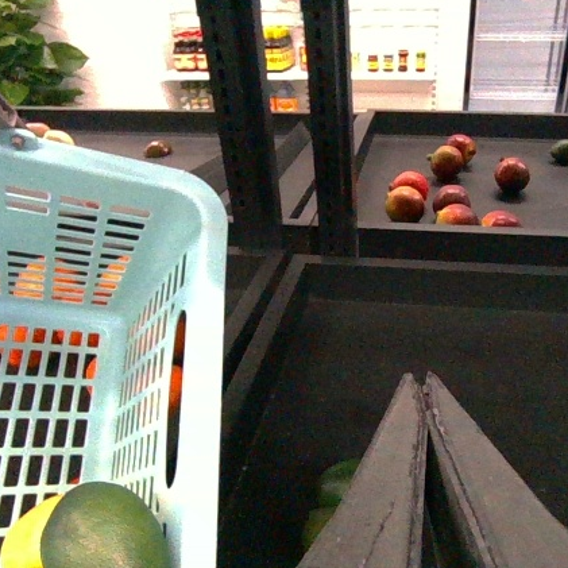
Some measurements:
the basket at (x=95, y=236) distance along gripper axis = 249 mm
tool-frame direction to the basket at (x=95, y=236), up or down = down
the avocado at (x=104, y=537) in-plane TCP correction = 139 mm left and 184 mm down
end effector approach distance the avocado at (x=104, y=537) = 89 mm
